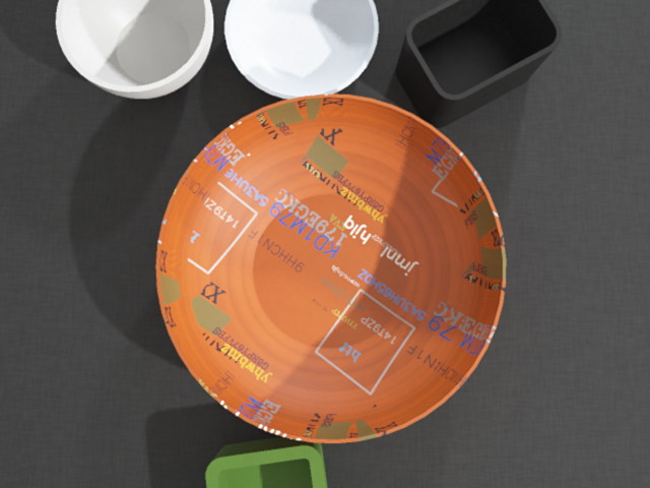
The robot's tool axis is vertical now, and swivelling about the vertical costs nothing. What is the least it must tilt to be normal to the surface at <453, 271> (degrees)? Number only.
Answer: 34
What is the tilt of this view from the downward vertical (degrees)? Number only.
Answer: 7
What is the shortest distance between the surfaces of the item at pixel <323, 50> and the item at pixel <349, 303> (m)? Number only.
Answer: 0.02
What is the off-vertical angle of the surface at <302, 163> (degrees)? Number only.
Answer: 58
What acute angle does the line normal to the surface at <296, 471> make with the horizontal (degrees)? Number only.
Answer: 90
